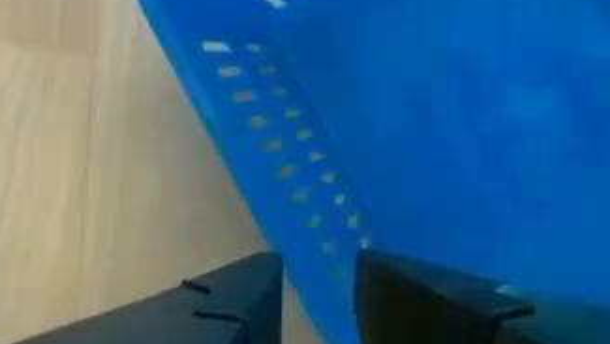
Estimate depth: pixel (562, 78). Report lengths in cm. 16.8 cm
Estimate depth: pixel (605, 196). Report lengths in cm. 16.9 cm
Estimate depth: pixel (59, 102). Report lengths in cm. 15.4 cm
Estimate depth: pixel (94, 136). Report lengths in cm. 15.6 cm
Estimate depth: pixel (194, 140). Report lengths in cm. 16.7 cm
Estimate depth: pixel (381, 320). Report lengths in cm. 8.6 cm
